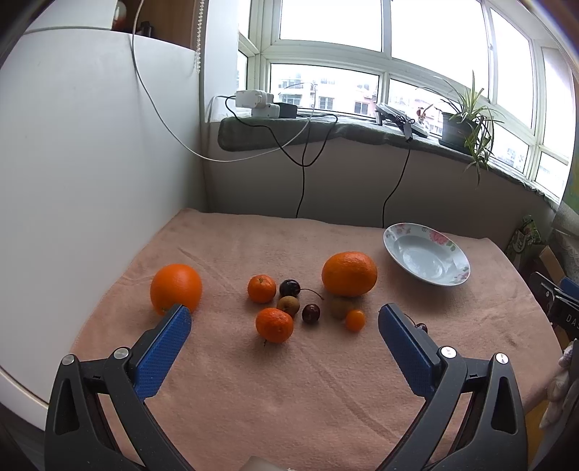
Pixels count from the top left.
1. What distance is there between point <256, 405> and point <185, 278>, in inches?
The distance separating point <256, 405> and point <185, 278> is roughly 6in.
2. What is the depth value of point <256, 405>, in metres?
The estimated depth of point <256, 405> from the camera is 0.17m.
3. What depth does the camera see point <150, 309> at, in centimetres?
Relative to the camera, point <150, 309> sits at a depth of 25cm.
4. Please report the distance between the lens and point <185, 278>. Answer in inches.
From the lens, point <185, 278> is about 10in away.
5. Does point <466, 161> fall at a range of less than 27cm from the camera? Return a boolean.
false
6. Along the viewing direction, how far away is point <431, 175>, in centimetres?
The z-distance from the camera to point <431, 175> is 51cm.
